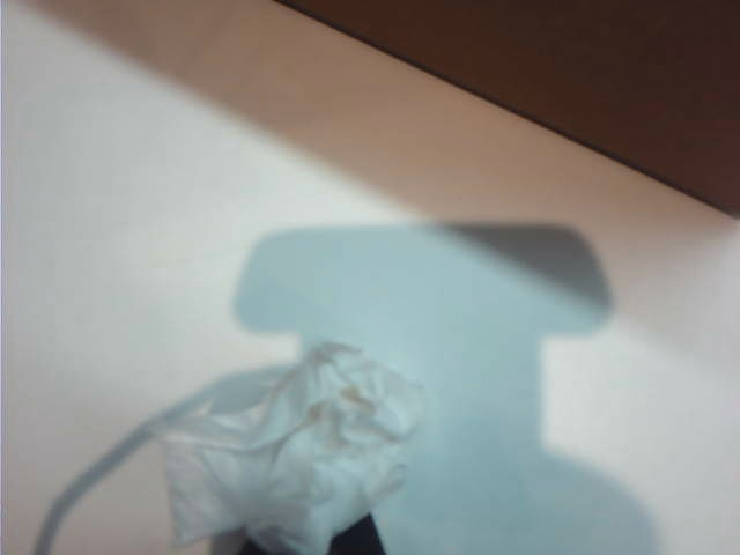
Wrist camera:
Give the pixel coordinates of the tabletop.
116,231
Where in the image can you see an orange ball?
no orange ball in view
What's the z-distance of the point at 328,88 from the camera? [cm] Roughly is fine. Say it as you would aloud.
thirteen centimetres
